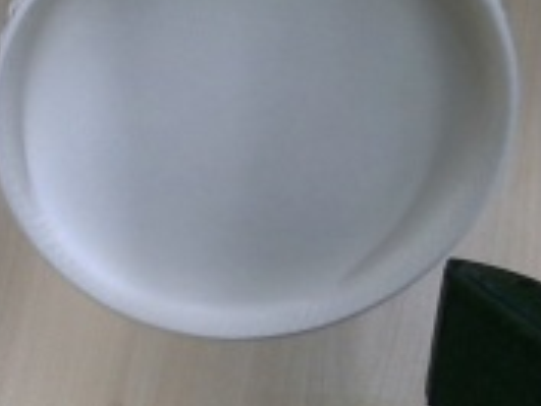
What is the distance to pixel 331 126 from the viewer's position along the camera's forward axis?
85 millimetres

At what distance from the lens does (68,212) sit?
83 mm

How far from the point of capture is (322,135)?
8.5 centimetres

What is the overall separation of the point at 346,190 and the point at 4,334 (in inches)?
6.35

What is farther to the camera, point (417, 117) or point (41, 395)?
point (41, 395)

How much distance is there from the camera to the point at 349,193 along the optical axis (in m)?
0.088

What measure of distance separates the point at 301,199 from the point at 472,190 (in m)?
0.020

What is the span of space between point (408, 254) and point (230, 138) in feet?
0.087

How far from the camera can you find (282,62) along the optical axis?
8.1cm

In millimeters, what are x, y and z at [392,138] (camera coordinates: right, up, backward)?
(14, 8, -87)

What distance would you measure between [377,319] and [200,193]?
0.174 m

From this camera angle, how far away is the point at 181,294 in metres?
0.089

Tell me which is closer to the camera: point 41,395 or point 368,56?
point 368,56

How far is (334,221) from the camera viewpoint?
89mm

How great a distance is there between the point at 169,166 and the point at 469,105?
36 millimetres

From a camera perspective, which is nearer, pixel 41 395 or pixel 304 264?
pixel 304 264

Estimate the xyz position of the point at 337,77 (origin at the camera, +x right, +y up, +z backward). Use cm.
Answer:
(0.7, 1.5, -8.3)

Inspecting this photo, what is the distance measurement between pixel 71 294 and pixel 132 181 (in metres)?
0.148

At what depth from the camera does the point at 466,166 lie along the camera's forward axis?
8.6 centimetres

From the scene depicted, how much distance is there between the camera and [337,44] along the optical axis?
0.081m

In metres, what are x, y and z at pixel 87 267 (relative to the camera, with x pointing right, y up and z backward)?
(-0.024, -0.008, -0.085)
